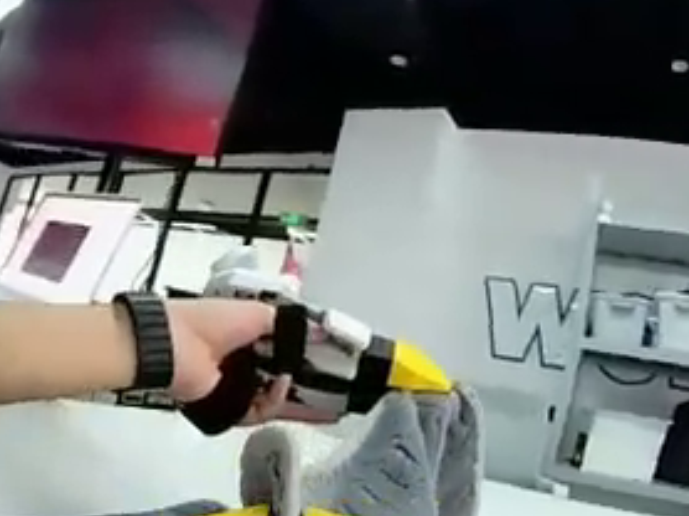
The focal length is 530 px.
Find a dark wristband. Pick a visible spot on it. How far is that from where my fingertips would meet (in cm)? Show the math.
Where the fingertips would meet: at (313, 484), depth ≈ 12.8 cm
Dark wristband: at (152, 343), depth ≈ 30.2 cm
Forward = object depth − fingertip depth = 30.2 − 12.8 = 17.4 cm
Right of the fingertips ≈ -8.0 cm
Down from the fingertips ≈ -1.2 cm
Straight-line distance = √(forward² + right² + down²) = √(17.4² + (-8.0)² + (-1.2)²) = 19.2 cm
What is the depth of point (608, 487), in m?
1.726
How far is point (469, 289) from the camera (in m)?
2.867
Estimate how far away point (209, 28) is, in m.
0.813
